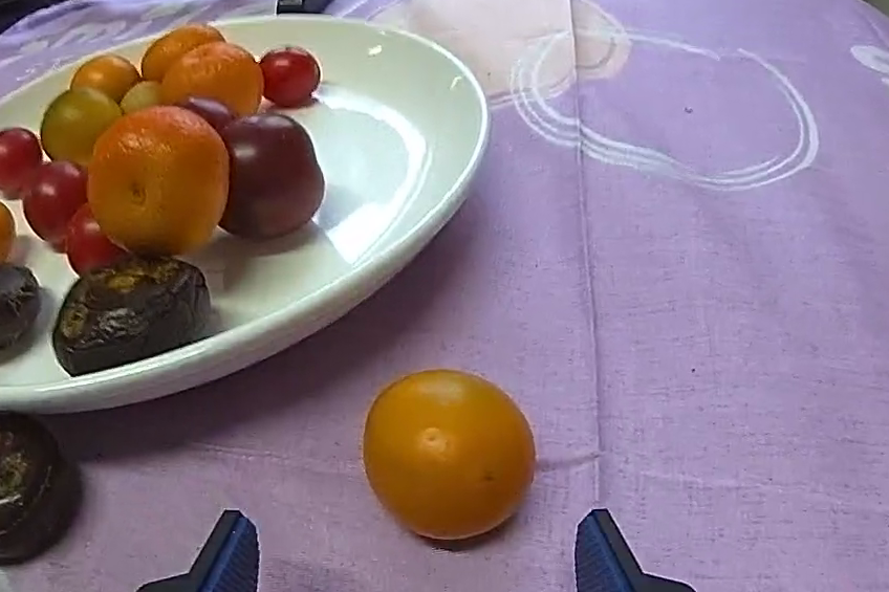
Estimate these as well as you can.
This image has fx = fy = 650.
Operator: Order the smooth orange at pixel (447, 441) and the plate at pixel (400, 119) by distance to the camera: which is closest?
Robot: the smooth orange
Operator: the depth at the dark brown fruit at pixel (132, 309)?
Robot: about 5.9 in
